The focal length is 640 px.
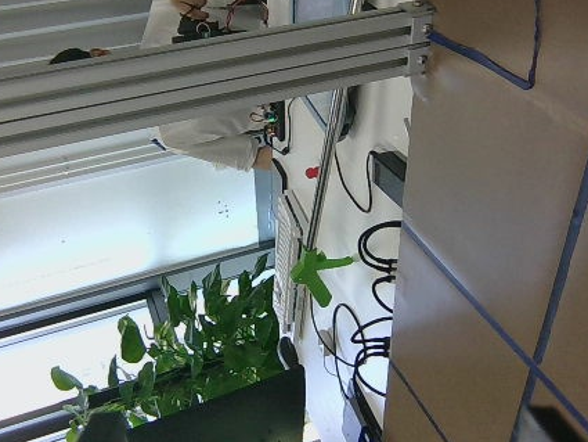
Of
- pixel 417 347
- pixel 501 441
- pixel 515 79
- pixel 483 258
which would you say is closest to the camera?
pixel 515 79

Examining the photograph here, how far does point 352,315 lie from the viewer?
4.087ft

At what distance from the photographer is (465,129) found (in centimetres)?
60.4

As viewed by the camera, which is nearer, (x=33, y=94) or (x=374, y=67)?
(x=33, y=94)

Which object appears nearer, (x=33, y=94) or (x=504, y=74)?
(x=33, y=94)

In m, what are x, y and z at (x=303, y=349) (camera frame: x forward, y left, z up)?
(1.635, -0.024, -0.322)

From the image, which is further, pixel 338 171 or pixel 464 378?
pixel 338 171

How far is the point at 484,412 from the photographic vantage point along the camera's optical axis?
27.90 inches

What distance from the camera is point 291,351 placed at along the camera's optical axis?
1703mm

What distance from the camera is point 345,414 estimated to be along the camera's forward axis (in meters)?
1.361

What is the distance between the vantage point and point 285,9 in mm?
1170

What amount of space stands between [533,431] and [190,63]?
449 millimetres

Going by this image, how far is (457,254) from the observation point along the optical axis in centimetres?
67.6

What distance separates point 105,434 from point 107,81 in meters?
0.423

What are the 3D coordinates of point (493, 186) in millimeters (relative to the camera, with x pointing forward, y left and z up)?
(588, -180, 32)

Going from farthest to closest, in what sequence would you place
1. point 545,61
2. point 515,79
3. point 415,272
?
point 415,272
point 515,79
point 545,61

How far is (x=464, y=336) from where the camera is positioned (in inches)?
27.88

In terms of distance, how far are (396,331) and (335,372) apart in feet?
1.888

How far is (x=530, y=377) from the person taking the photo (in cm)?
61.1

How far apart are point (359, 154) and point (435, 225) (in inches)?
13.40

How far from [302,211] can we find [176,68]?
844 mm

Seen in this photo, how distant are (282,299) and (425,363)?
30.92 inches

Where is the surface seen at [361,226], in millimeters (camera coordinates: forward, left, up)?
(1089, -114, -9)
